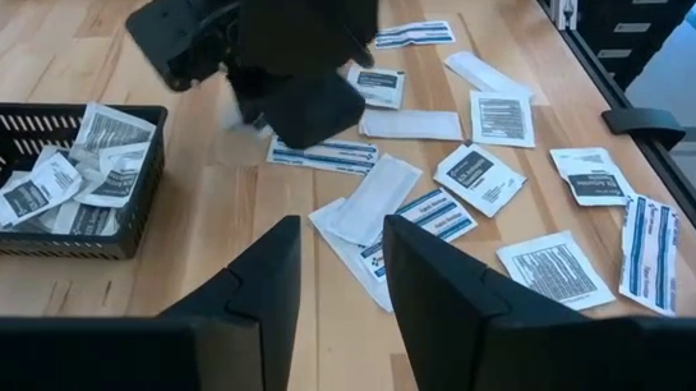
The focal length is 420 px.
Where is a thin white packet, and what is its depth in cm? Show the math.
Position in the image: (473, 173)
Opposite edges: (448, 156), (510, 199)
Apparent size = sqrt((510 - 448)^2 + (199 - 156)^2) = 75 px
True size ≈ 5.6 cm
Depth = focal length * true size / apparent size = 420 * 5.6 / 75 = 31.4 cm
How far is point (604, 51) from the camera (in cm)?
58.9
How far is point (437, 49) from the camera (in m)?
0.434
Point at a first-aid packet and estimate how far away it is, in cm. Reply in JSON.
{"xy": [41, 191], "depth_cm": 28.5}
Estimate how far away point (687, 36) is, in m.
1.854
